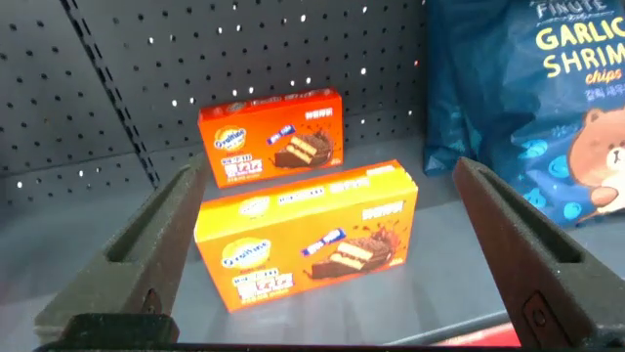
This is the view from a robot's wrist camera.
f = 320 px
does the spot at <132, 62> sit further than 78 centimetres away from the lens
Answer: No.
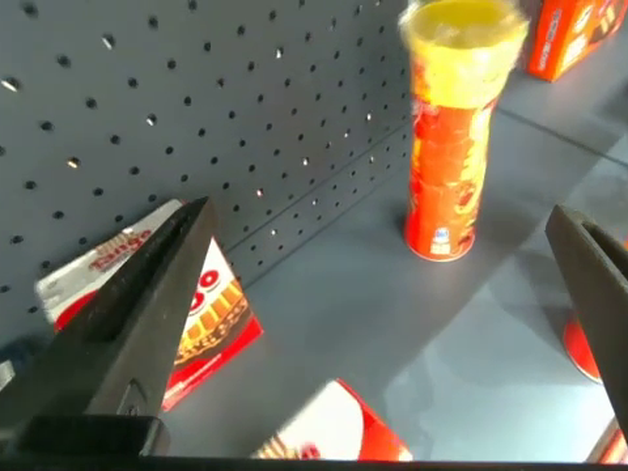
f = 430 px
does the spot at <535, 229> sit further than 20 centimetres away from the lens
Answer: Yes.
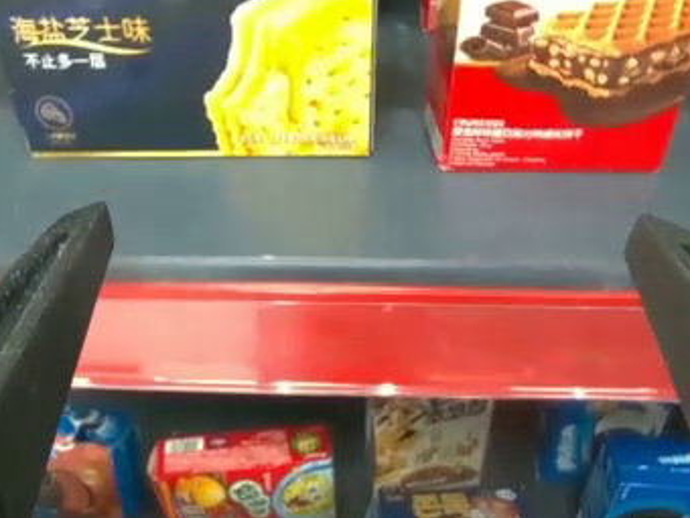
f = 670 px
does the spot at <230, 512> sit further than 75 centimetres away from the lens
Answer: No.
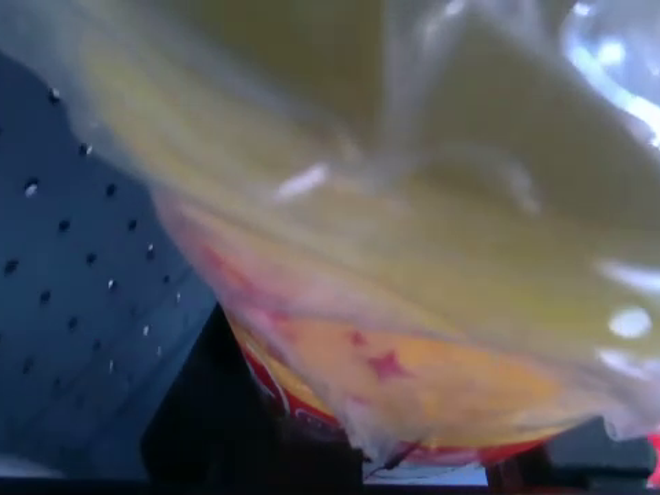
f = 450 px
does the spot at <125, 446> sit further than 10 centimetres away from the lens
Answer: Yes.
